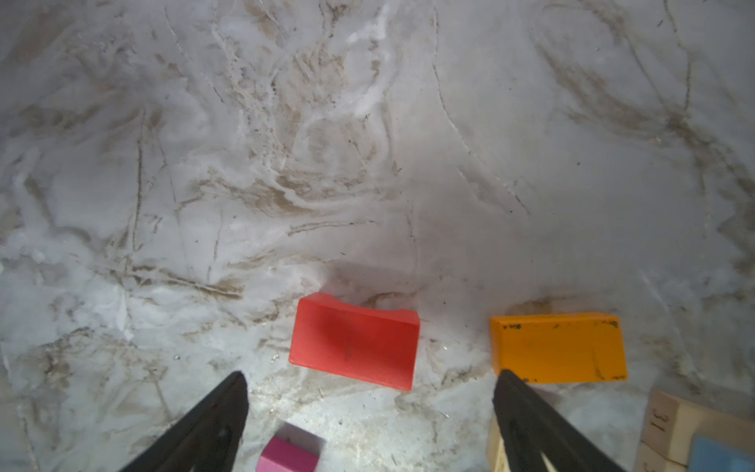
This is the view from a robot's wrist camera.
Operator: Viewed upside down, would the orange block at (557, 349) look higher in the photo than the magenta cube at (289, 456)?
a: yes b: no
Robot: b: no
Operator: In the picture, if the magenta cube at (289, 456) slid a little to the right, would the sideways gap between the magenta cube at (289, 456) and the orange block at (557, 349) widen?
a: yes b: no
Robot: b: no
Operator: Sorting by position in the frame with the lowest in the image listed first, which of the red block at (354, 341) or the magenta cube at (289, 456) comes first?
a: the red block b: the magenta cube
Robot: b: the magenta cube
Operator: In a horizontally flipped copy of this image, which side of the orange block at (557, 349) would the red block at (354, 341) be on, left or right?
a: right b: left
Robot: a: right
